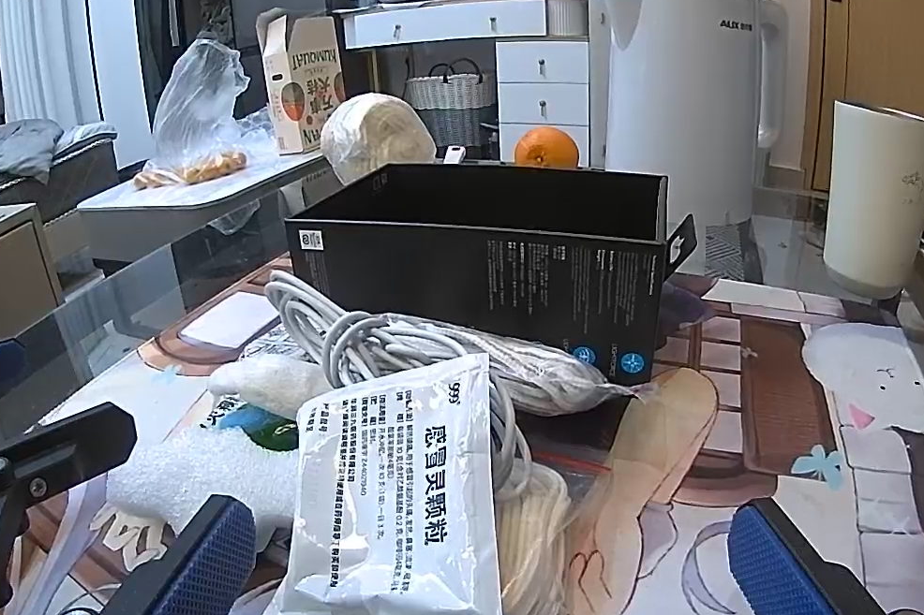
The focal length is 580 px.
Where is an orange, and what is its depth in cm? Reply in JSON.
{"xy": [546, 150], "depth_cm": 52.7}
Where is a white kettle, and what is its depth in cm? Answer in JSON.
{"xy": [691, 89], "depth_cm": 41.3}
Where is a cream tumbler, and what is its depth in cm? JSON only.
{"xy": [884, 190], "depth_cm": 29.8}
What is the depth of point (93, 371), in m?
0.288
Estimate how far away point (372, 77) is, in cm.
218.0
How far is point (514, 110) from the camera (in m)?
2.003
